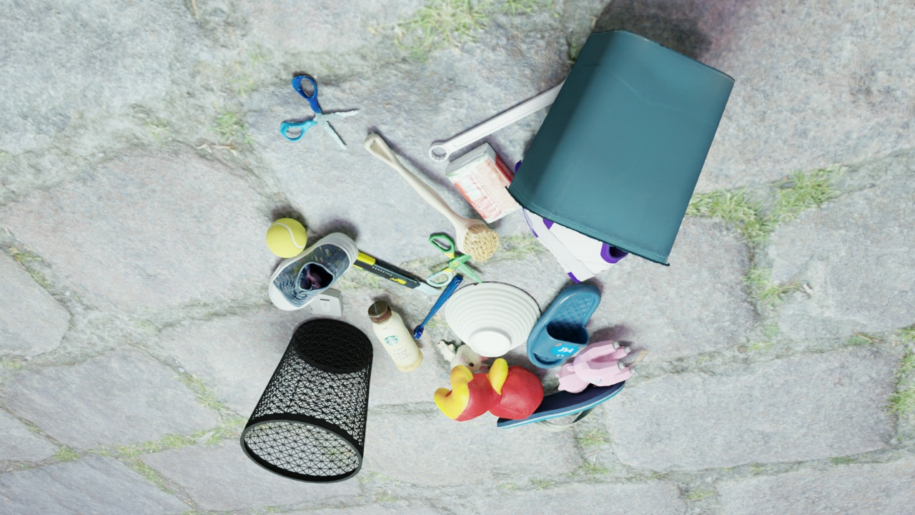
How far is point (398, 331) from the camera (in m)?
1.212
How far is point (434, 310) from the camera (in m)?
1.194
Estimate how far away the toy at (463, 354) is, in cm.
128.0
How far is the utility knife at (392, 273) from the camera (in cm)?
114.8
